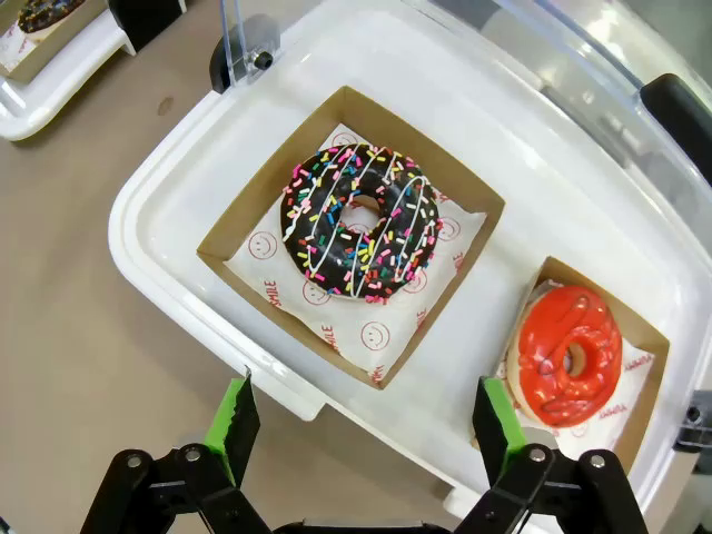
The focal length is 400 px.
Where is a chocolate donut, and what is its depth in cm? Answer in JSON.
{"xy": [352, 264], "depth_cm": 21.5}
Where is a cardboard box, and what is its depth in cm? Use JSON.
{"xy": [347, 106], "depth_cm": 24.5}
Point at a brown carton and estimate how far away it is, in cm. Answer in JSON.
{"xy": [634, 327], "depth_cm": 25.5}
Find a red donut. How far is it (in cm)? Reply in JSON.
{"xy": [564, 356], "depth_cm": 23.1}
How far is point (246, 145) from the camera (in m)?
0.25
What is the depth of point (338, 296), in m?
0.23
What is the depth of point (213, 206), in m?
0.24
